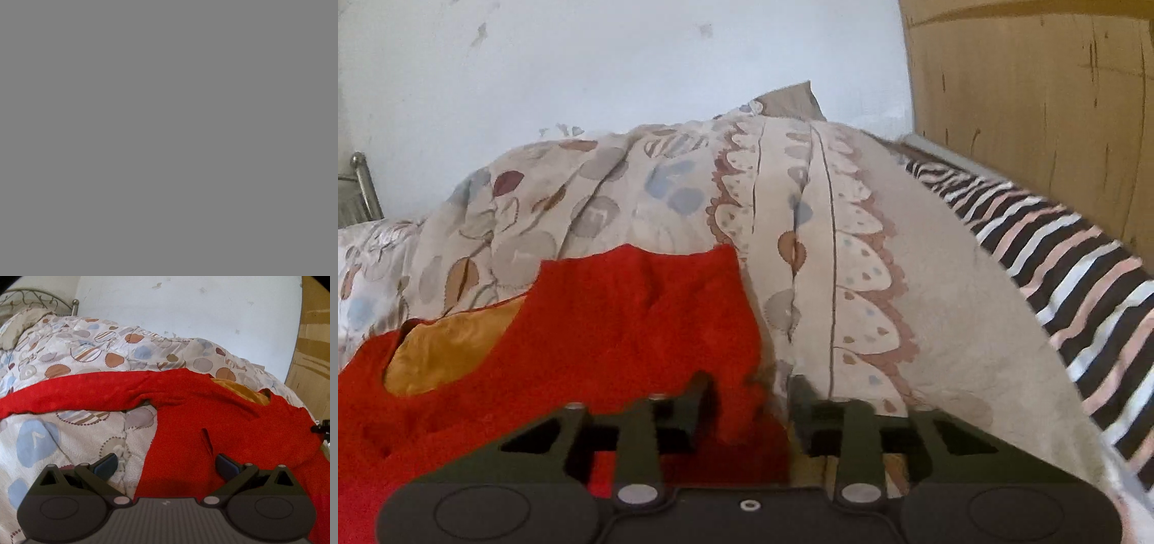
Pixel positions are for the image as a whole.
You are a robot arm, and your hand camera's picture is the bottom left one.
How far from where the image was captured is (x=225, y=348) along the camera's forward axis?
113.8 centimetres

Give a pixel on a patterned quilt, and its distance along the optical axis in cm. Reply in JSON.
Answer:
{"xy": [68, 433], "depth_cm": 13.8}

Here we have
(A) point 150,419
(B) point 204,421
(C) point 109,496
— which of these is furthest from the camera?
(A) point 150,419

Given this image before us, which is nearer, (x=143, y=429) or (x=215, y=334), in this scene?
(x=143, y=429)

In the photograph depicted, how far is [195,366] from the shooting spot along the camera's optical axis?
397 millimetres

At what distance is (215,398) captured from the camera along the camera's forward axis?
0.776 feet

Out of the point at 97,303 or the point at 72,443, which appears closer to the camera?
the point at 72,443

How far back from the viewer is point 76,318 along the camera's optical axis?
506 mm

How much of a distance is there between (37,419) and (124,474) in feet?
0.437

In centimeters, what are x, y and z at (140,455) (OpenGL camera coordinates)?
(-2.5, -3.5, -14.3)

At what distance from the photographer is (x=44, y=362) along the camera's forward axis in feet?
0.854

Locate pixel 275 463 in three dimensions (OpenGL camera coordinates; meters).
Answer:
(0.116, -0.048, -0.130)

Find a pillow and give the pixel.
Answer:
[18,328]

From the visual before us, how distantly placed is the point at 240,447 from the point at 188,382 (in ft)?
0.514

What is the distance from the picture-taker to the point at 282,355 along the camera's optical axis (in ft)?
3.333

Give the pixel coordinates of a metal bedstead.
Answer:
(41,296)

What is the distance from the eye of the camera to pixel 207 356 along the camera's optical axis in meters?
0.430

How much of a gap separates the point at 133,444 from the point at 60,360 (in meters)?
0.303

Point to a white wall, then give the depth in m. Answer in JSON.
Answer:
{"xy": [186, 307], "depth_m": 1.038}

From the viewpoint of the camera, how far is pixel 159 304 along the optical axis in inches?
41.78

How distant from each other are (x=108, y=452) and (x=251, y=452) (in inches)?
5.67
